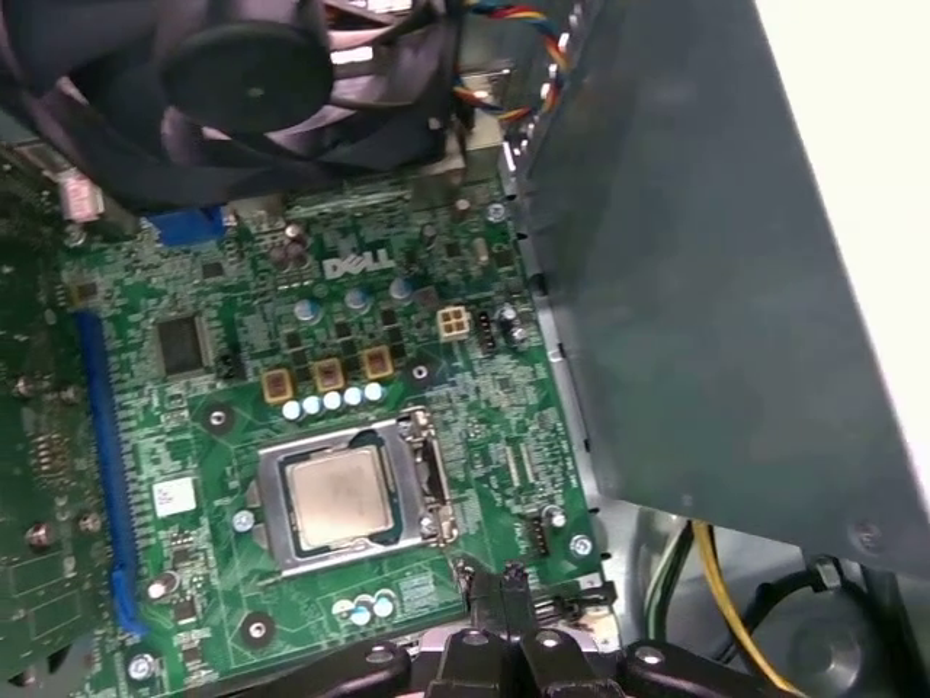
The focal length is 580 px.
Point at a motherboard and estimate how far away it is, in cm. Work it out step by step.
Position in the image: (324, 399)
Edge pixels: (101, 475), (556, 388)
Size in the image = sqrt((556 - 101)**2 + (475 - 388)**2) = 463 px
Real size ~ 16.3 cm
Distance = focal length * real size / size in the image = 580 * 16.3 / 463 = 20.4 cm
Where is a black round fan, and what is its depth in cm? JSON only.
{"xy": [182, 102], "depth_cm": 12.4}
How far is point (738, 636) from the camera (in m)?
0.179
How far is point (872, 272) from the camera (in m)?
0.085
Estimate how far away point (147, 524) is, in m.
0.201
